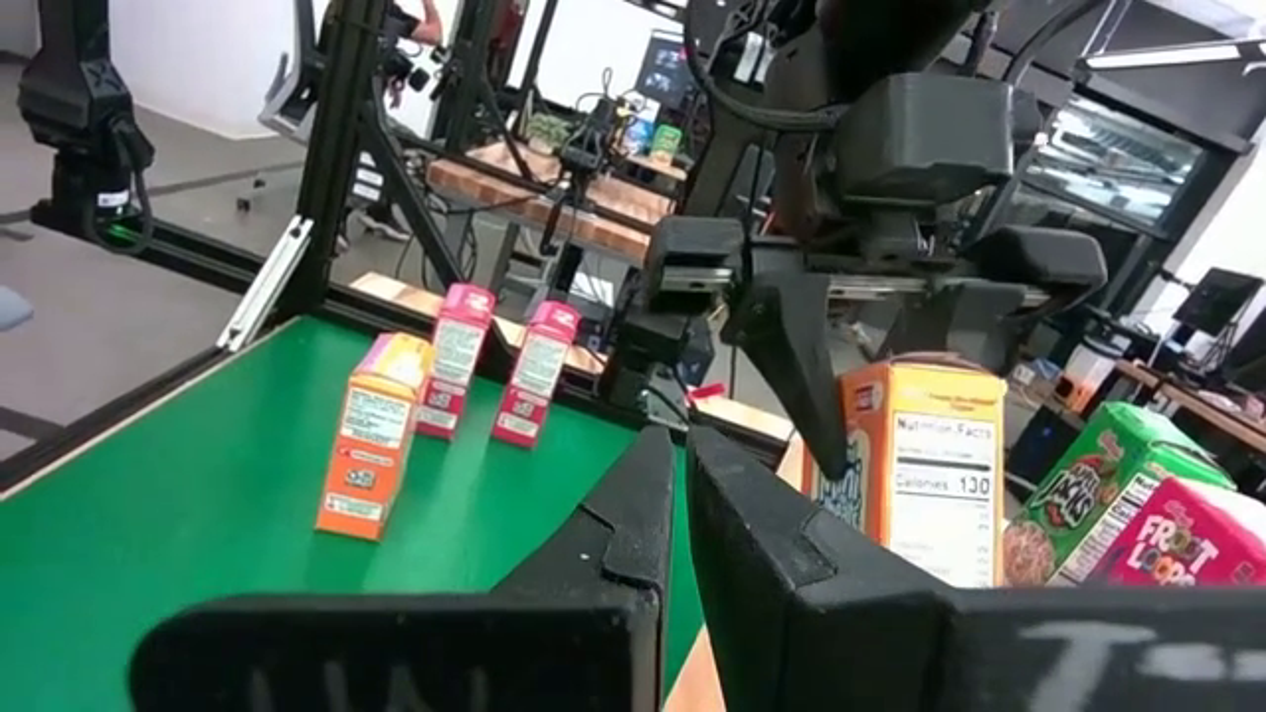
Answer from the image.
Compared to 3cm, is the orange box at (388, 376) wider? yes
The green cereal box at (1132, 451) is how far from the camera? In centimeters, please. 32.3cm
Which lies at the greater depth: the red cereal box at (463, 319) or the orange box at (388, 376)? the red cereal box
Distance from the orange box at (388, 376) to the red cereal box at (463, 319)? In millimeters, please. 142mm
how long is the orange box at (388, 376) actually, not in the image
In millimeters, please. 138mm
